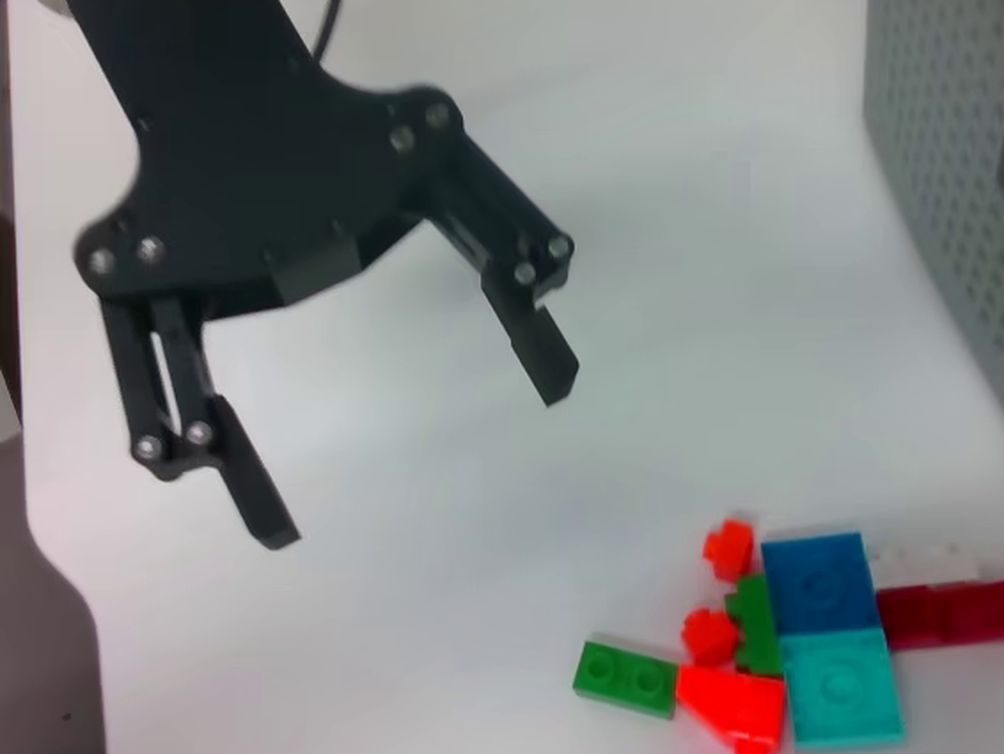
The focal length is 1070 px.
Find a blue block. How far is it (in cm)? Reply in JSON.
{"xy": [822, 593], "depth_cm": 33.2}
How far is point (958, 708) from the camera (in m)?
0.319
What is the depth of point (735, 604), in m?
0.337
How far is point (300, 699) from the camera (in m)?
0.354
